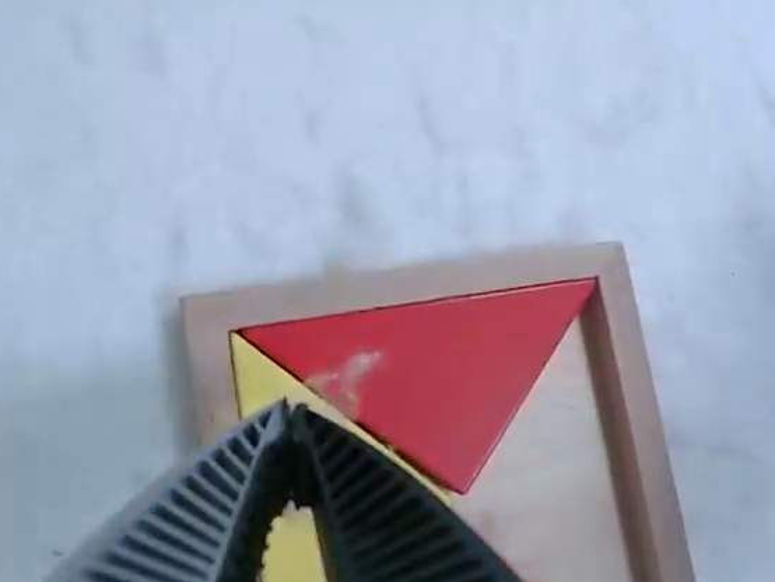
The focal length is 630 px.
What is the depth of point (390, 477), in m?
0.101
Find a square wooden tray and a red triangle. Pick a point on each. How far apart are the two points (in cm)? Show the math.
Square wooden tray: pixel (574, 500), depth ≈ 15.8 cm
Red triangle: pixel (431, 374), depth ≈ 15.0 cm
Offset in the image plane ≈ 4.9 cm
Depth offset = 15.8 − 15.0 = 0.8 cm
Distance = √(offset in the image plane² + depth offset²) = √(4.9² + 0.8²) = 5.0 cm
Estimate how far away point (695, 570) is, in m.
0.165
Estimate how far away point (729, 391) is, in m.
0.175
